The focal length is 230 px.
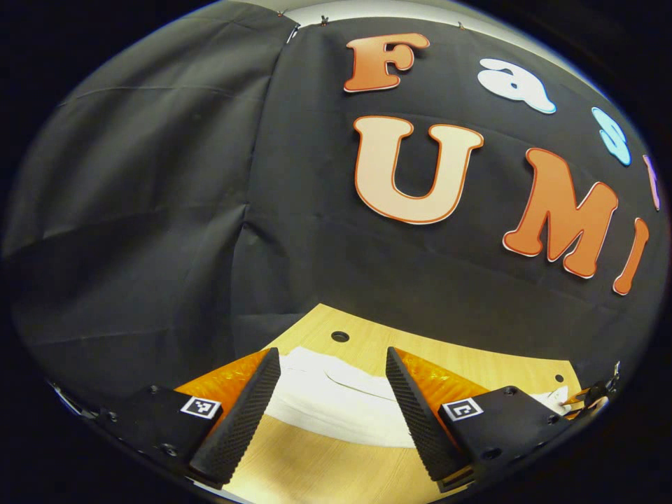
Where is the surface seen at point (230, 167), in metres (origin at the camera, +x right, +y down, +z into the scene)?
(-0.293, -0.270, 0.536)

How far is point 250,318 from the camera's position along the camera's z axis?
2.253ft

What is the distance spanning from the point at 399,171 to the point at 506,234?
11.87 inches

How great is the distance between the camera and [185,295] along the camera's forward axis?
0.528 m

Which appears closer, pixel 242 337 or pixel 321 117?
pixel 321 117

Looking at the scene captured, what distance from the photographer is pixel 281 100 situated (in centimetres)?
49.7

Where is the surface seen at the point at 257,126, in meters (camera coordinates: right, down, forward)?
(-0.231, -0.424, 0.536)

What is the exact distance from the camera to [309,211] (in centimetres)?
58.7

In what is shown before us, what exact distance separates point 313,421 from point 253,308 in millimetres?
470

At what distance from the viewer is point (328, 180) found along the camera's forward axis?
1.812 feet

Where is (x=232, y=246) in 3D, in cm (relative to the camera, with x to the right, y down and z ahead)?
(-30.7, -2.2, 61.7)

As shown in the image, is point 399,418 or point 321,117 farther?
point 321,117

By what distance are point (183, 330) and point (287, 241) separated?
458mm

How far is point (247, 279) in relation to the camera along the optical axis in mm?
656

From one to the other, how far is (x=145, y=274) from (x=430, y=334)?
858 mm

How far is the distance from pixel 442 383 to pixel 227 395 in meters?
0.110

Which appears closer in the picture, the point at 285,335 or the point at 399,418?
the point at 399,418

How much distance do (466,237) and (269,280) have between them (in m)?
0.567

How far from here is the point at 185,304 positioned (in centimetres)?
53.1

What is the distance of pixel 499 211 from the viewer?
15.52 inches

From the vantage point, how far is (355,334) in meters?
0.618

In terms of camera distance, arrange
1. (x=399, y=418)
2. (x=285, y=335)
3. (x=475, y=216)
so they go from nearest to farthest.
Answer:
(x=399, y=418)
(x=475, y=216)
(x=285, y=335)

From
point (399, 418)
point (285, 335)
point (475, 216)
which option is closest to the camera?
point (399, 418)
